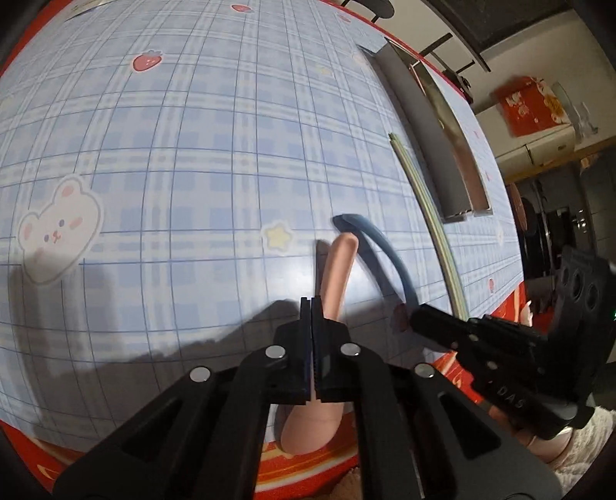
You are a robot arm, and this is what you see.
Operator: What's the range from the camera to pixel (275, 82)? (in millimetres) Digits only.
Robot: 160
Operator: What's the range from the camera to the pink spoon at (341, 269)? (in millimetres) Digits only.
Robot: 140
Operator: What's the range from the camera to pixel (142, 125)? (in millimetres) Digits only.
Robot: 104
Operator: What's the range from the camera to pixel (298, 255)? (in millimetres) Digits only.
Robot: 140
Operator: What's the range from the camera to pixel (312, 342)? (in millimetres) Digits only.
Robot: 89
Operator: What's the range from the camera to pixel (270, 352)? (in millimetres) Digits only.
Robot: 77
